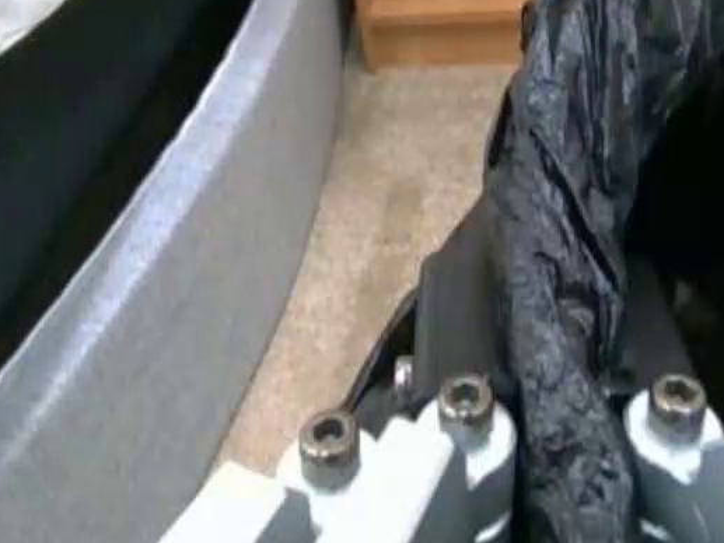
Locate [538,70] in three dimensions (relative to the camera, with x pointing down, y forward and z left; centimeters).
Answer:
(-2.7, 11.9, -3.2)

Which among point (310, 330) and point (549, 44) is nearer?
point (549, 44)

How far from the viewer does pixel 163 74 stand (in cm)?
63.0

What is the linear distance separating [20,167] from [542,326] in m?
0.474

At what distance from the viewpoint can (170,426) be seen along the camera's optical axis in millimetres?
576

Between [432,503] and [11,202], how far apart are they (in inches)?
18.83

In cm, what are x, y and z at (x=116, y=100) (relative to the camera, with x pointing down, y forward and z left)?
(-10.4, 57.9, 19.3)

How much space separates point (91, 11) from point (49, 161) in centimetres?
9.2

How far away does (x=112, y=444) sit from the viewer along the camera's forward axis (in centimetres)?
52.4

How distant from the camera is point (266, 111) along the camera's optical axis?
2.250ft

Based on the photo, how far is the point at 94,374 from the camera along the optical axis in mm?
503

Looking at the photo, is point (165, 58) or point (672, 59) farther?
point (165, 58)

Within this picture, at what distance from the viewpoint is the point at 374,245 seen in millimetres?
769

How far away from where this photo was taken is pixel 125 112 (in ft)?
1.926

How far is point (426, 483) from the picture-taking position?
0.084 metres

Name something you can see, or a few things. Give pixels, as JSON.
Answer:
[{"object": "bag", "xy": [577, 465]}]

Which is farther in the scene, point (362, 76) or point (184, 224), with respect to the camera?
point (362, 76)

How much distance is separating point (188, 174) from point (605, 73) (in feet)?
1.685
